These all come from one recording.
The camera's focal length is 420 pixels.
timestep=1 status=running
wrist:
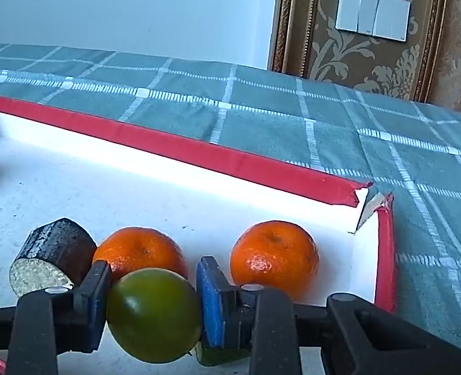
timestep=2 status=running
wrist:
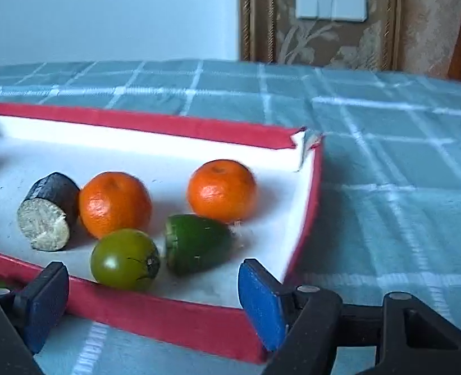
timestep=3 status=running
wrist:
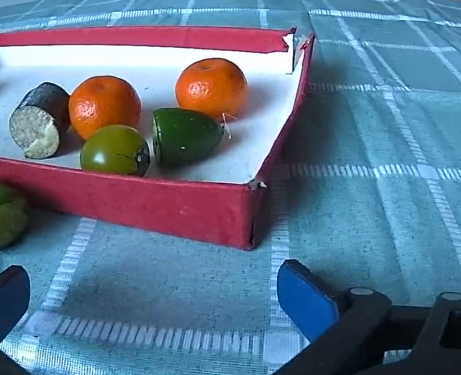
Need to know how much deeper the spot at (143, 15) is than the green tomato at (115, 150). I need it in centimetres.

28.5

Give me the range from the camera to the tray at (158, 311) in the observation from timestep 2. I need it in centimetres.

16.8

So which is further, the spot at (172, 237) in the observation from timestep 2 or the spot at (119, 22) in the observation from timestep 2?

spot at (119, 22) in the observation from timestep 2

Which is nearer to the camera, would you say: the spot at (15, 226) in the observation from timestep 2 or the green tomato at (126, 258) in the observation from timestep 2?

green tomato at (126, 258) in the observation from timestep 2

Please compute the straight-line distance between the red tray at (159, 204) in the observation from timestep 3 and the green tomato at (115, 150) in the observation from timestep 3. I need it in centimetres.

4.1

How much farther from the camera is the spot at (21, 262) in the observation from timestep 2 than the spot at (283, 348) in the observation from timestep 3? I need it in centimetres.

3.0

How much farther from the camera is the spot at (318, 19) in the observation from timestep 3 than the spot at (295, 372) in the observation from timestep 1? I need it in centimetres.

38.3

